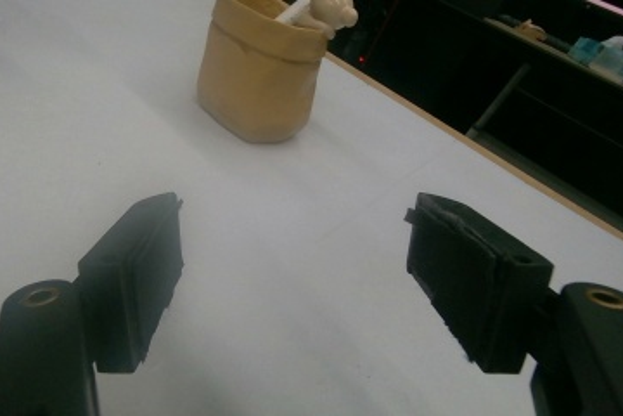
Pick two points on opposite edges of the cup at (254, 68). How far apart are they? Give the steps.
Actual size ≈ 7.7 cm
Opposite edges: (202, 57), (315, 82)
Apparent size = √((315 − 202)² + (82 − 57)²) = 116 px
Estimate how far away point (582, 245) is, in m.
0.311
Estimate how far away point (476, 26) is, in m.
0.980
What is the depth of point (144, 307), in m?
0.076
